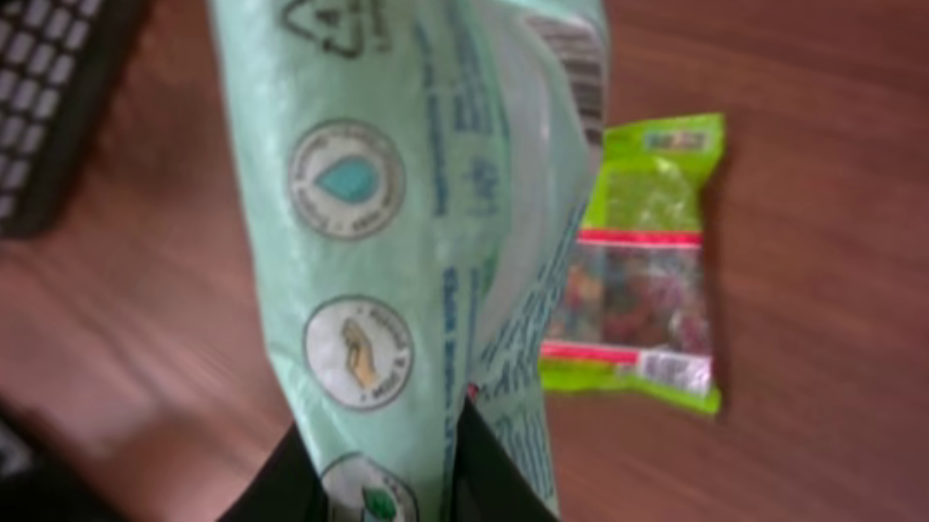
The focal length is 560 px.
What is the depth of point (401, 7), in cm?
7.2
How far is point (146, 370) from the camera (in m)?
0.49
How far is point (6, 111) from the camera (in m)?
0.50
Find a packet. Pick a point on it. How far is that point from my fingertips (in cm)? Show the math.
Where the fingertips would meet: pixel (392, 414), depth: about 9.5 cm
Packet: pixel (628, 339), depth: about 35.5 cm
Ahead = object depth - fingertip depth = 35.5 - 9.5 = 26.0 cm
Right of the fingertips: about 14.9 cm
Down from the fingertips: about 4.8 cm
Total distance = sqrt(ahead^2 + right^2 + down^2) = sqrt(26.0^2 + 14.9^2 + 4.8^2) = 30.3 cm
